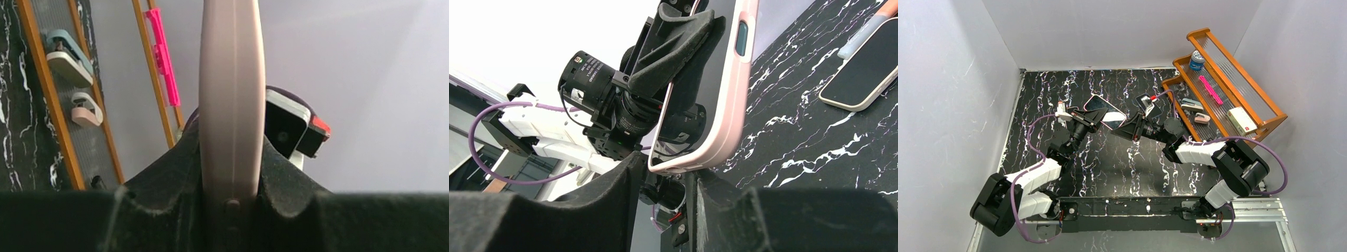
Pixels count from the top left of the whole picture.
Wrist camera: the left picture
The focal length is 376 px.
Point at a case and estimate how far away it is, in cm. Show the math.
Location: (231, 44)
Edges: (200, 110), (265, 110)
Size in pixels = 265 − 200 = 65 px
True size ≈ 1.3 cm
Depth = focal length × true size ÷ size in pixels = 376 × 1.3 ÷ 65 = 7.5 cm
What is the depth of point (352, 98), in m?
0.790
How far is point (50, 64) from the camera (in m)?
0.518
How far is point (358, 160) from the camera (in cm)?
76.7
